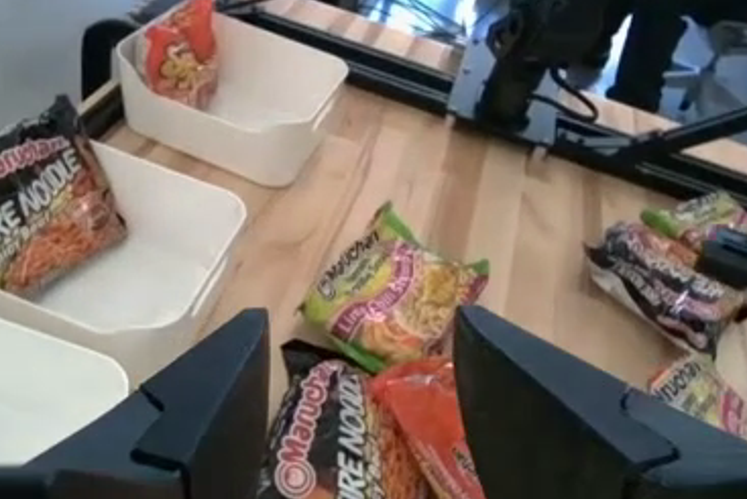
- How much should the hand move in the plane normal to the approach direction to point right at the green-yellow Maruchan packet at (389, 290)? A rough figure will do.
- The sideways and vertical offset from the gripper's axis to the green-yellow Maruchan packet at (389, 290) is 6 cm right and 17 cm down.
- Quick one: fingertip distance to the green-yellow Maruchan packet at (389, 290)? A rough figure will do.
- The green-yellow Maruchan packet at (389, 290) is located 41 cm from the end effector's fingertips.
